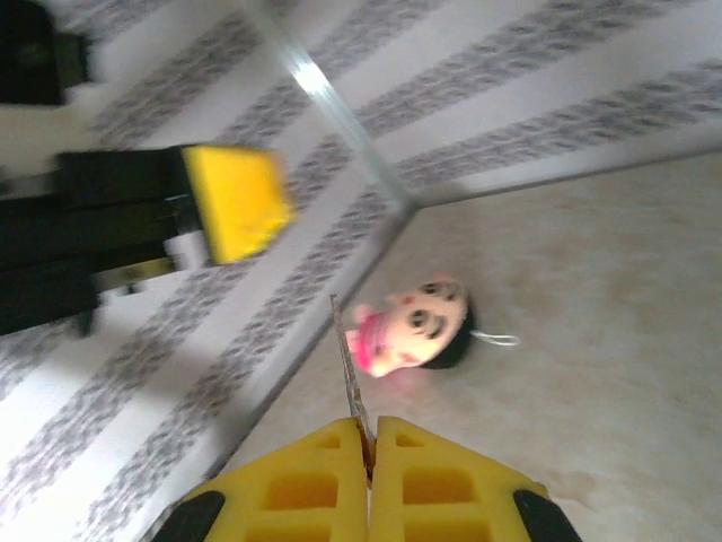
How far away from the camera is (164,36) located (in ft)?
2.361

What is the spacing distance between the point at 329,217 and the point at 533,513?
2.804ft

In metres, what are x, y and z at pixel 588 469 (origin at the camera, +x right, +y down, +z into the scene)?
(0.184, 0.156, 0.356)

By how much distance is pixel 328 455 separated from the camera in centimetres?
7.5

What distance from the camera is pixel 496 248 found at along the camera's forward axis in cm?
65.8

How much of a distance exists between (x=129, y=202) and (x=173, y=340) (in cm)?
59.1

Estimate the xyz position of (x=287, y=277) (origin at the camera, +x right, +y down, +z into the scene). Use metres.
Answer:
(-0.141, 0.003, 0.848)

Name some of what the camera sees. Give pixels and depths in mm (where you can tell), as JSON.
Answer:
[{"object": "doll-face charm", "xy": [410, 325], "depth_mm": 509}, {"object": "key", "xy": [352, 377]}]

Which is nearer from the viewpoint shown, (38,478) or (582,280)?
(582,280)

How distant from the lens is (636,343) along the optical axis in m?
0.406

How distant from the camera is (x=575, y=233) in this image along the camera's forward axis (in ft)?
1.865

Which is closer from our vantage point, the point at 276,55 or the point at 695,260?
the point at 695,260

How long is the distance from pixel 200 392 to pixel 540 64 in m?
0.725

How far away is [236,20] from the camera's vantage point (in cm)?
78.2

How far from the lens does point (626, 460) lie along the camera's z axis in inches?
13.49

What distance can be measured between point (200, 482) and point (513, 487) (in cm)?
83.2

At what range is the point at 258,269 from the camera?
0.817 m

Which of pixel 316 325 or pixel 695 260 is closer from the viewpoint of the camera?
pixel 695 260
